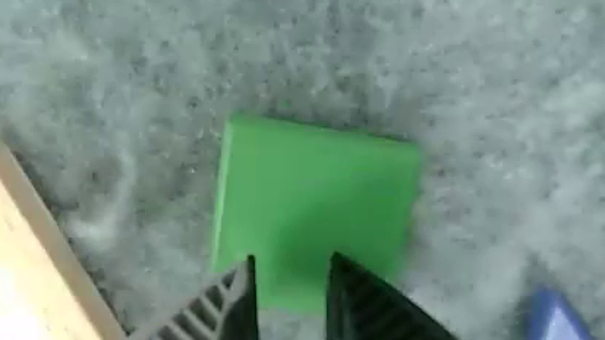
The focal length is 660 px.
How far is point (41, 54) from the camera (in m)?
0.12
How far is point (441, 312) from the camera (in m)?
0.13
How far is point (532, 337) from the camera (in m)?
0.13
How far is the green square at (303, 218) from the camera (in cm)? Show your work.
Physical span ≈ 3.5 cm
Endpoints: (215, 206), (407, 233)
Span in pixels = √((407 - 215)² + (233 - 206)²) = 194 px
Depth = focal length × physical span / span in pixels = 660 × 3.5 / 194 = 11.9 cm
